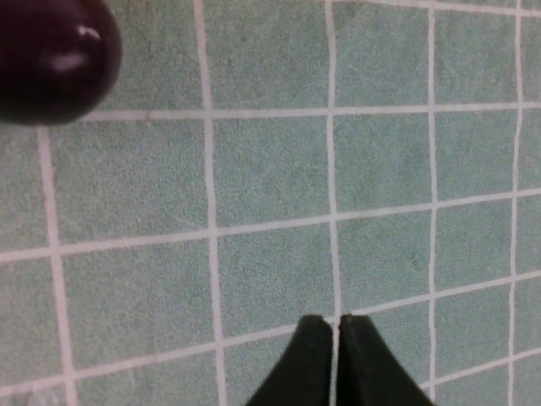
How far away does the point at (25, 43) sit from the point where this was shot, in centimetres? Digits only.
Answer: 13.4
depth from camera for the point at (267, 304)
Use centimetres. Digits only.
Answer: 20.7
The point at (363, 148) is how far from the camera, in centimetres? Digits only.
Answer: 21.6
Would the point at (115, 140) be farther from the viewpoint than the point at (362, 241)? Return a boolean.
Answer: false
Depth estimate for the point at (395, 386), please. Use centimetres. Digits only.
Answer: 8.5
